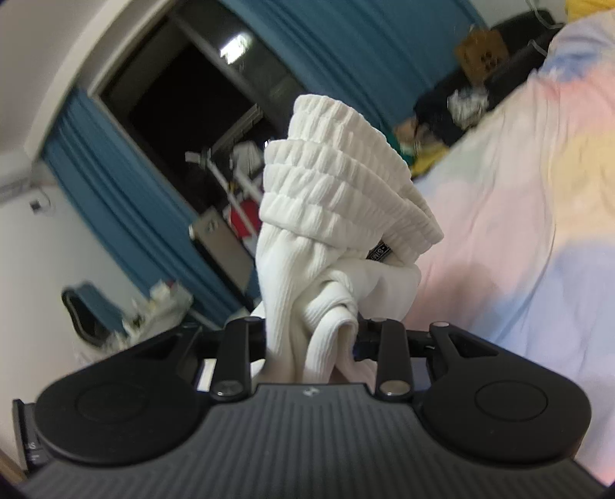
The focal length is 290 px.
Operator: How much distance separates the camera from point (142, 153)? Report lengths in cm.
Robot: 181 cm
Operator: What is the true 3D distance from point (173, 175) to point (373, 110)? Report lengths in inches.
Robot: 62 in
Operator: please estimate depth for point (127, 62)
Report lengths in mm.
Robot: 1592 mm
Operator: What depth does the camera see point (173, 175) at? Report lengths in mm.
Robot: 2047 mm
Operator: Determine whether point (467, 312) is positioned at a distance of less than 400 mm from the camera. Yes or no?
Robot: Yes
